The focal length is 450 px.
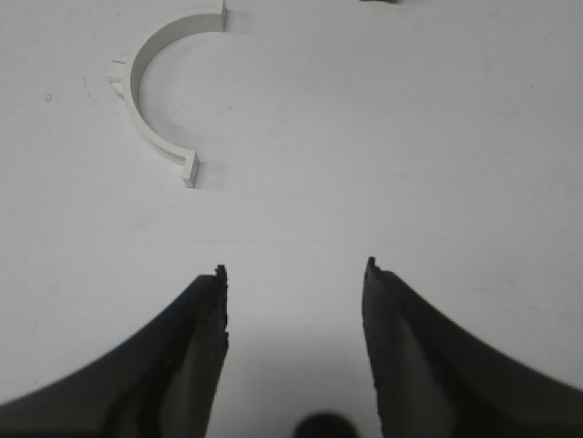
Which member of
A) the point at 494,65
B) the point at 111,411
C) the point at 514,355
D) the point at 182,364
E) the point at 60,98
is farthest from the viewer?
the point at 494,65

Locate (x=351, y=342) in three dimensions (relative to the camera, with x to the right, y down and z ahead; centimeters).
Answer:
(3.9, 9.6, 29.9)

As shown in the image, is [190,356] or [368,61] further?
[368,61]

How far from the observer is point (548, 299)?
31.2 centimetres

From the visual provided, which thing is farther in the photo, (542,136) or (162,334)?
(542,136)

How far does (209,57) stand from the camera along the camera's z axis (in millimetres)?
354

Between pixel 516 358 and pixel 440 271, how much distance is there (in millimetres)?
73

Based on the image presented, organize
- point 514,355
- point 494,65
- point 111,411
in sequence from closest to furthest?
1. point 111,411
2. point 514,355
3. point 494,65

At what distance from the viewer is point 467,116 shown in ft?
1.148

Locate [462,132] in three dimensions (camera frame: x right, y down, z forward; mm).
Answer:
(131, -51, 346)

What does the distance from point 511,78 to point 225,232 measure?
0.258 m

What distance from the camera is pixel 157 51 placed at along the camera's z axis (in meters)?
0.352

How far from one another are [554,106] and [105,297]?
14.31 inches

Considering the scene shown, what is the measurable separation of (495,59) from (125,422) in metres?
0.385

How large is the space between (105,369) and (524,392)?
0.065m

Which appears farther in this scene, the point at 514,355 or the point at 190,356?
the point at 514,355

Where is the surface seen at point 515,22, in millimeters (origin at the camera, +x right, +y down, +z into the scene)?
(186, -147, 377)

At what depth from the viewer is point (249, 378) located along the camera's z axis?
0.949 ft

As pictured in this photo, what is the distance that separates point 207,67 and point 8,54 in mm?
150

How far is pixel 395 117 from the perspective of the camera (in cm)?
34.7

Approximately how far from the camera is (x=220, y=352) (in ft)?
0.375

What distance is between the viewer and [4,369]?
28.2cm

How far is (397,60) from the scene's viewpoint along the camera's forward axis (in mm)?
361
